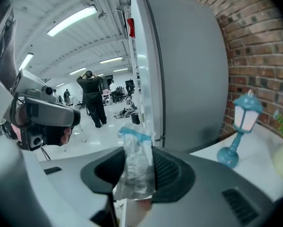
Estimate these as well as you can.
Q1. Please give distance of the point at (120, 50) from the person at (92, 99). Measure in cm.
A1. The estimated distance from the person at (92, 99) to the point at (120, 50) is 288.4 cm.

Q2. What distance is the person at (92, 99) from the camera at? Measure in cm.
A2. Seen from the camera, the person at (92, 99) lies at a depth of 172.9 cm.

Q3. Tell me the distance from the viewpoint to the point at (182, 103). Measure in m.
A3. The camera is separated from the point at (182, 103) by 0.322 m.

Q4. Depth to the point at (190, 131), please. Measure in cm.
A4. Seen from the camera, the point at (190, 131) lies at a depth of 38.4 cm.

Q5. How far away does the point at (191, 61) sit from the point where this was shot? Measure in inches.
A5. The point at (191, 61) sits 10.2 in from the camera.

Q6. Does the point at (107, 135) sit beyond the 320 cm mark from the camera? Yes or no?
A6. No.

